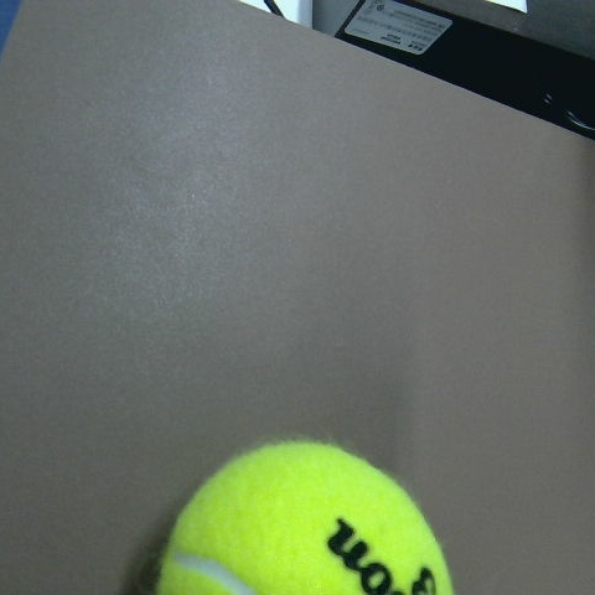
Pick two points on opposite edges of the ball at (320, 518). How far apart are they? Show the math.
True size ≈ 5.7 cm
Edge pixels: (179, 518), (423, 518)
Apparent size = 423 − 179 = 244 px
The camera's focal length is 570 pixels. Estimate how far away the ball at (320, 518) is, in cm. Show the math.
Distance = focal length × true size / apparent size = 570 × 5.7 / 244 = 13.3 cm
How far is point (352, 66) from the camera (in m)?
0.22
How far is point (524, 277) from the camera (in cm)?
22.7
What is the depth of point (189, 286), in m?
0.18
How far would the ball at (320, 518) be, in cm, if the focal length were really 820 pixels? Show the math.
Distance = focal length × true size / apparent size = 820 × 5.7 / 244 = 19.2 cm
